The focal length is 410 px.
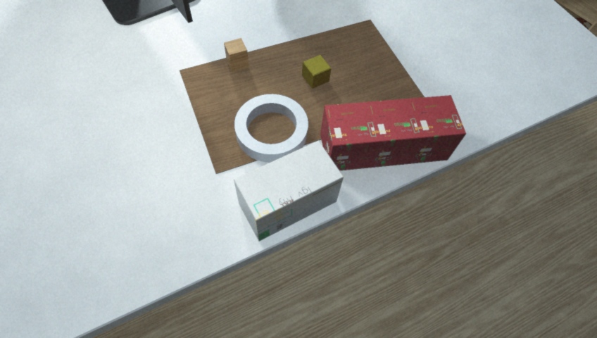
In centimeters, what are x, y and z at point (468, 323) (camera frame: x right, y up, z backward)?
(53.3, -48.4, -127.7)

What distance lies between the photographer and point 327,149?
1.902 feet

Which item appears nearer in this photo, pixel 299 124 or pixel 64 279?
pixel 64 279

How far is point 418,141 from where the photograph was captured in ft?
1.832

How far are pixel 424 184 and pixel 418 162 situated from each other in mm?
947

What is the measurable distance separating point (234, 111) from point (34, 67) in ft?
1.145

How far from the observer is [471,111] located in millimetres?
670

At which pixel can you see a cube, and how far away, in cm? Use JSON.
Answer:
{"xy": [316, 71], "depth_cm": 65.2}

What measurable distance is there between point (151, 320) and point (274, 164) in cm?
96.1

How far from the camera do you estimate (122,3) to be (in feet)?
2.459

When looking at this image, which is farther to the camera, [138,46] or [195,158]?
[138,46]

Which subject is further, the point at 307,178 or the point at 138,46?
the point at 138,46

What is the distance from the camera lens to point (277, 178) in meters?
0.510

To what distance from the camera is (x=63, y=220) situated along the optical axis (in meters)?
0.552

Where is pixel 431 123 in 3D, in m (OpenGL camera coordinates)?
(0.183, 0.063, -0.561)

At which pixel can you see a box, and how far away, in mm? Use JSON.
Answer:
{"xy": [391, 132], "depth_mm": 552}

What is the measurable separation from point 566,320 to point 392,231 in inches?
23.57

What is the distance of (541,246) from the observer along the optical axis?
1412 millimetres

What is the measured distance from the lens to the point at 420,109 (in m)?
0.573
